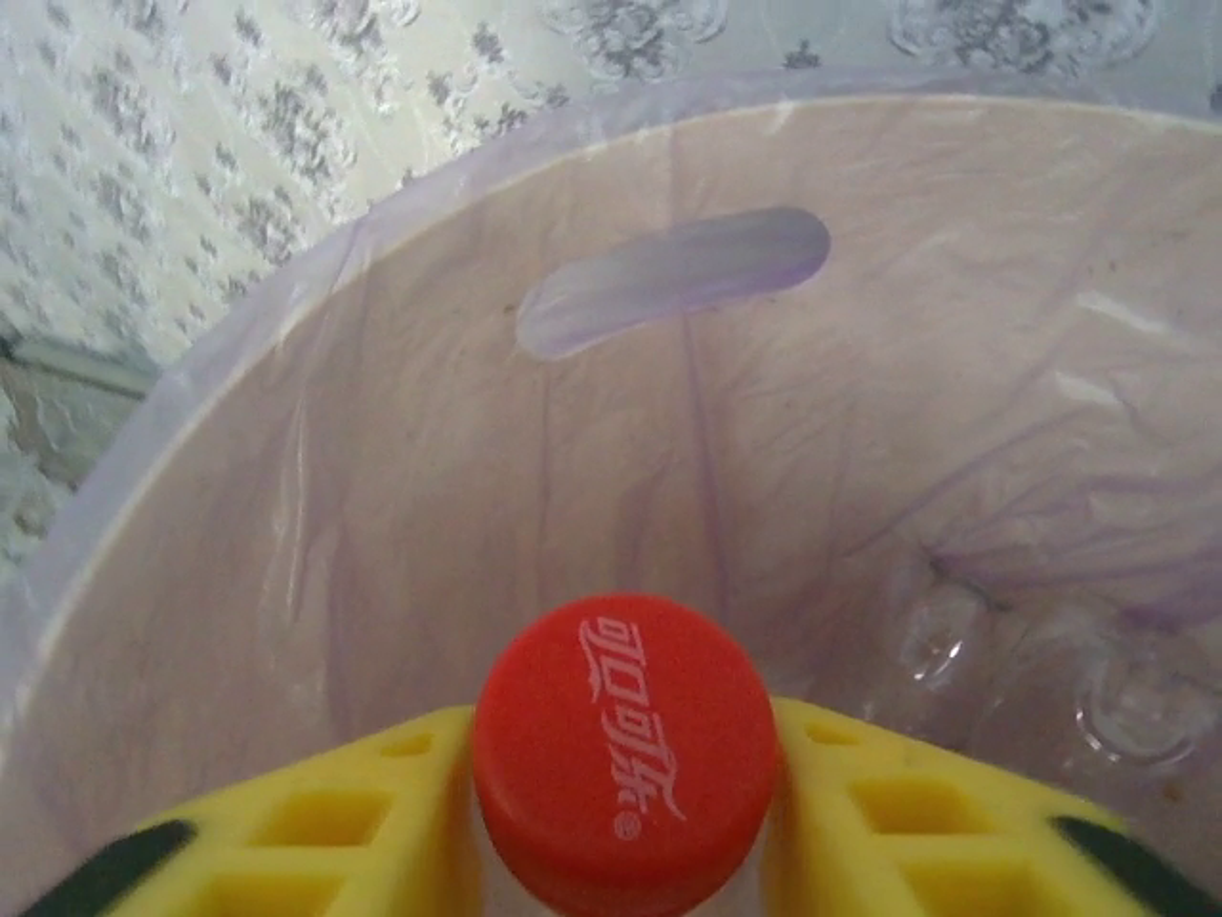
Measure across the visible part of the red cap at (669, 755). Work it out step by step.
True span: about 3.0 cm
Edge pixels: (474, 755), (778, 755)
Span in pixels = 778 - 474 = 304 px
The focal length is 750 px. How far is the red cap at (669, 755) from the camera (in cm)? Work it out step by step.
Depth = focal length * true span / span in pixels = 750 * 3.0 / 304 = 7.4 cm
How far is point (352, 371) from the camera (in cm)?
15.9
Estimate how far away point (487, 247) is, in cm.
17.2
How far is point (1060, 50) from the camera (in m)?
0.205
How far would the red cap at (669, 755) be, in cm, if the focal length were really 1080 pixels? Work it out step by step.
Depth = focal length * true span / span in pixels = 1080 * 3.0 / 304 = 10.7 cm
